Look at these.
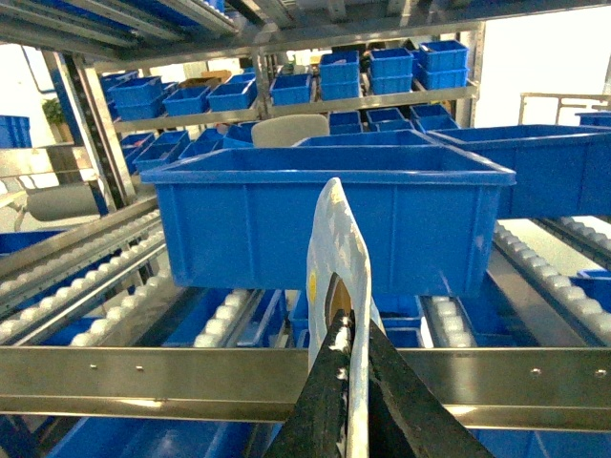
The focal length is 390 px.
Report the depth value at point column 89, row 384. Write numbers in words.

Forty-three centimetres.

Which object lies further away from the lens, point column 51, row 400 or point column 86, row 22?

Point column 86, row 22.

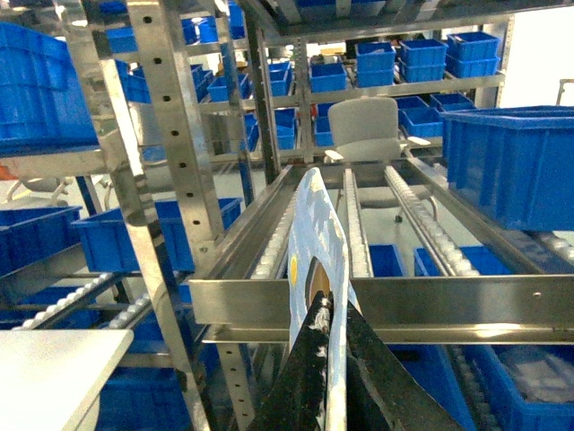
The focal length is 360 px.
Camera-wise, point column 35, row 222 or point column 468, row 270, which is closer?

Point column 468, row 270.

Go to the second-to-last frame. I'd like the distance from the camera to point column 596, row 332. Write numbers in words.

Forty-three centimetres.

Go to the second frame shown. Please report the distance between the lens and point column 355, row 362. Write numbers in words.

Seven centimetres.

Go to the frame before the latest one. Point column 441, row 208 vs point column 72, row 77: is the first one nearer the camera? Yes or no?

Yes.

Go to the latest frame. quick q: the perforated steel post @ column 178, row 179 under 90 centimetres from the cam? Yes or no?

Yes.

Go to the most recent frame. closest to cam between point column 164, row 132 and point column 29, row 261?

Point column 164, row 132.

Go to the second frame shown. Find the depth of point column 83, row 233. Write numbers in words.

One hundred seventeen centimetres.

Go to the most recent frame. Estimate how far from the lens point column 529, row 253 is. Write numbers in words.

Fifty-three centimetres.

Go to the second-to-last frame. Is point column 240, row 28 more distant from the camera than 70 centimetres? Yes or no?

Yes.

